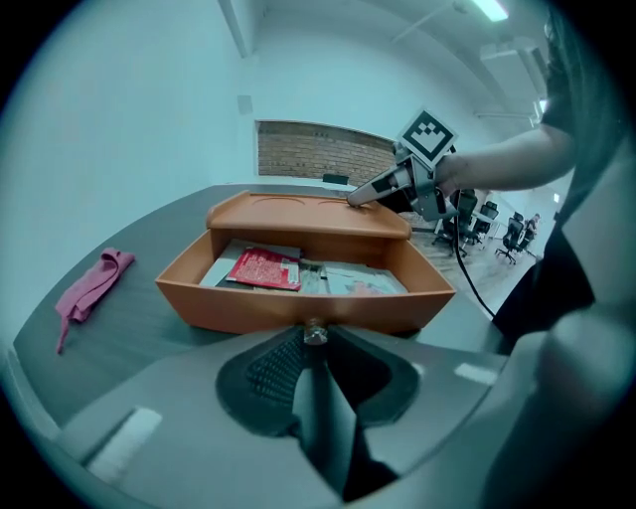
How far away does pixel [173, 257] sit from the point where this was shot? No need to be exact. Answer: About 8 in
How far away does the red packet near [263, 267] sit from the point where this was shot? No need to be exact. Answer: About 6 in
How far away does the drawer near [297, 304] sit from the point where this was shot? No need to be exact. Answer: About 4 in
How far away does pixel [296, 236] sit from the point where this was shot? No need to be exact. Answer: About 8 in
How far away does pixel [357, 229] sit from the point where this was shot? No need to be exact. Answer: About 6 in
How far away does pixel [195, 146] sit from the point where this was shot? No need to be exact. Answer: About 23 in
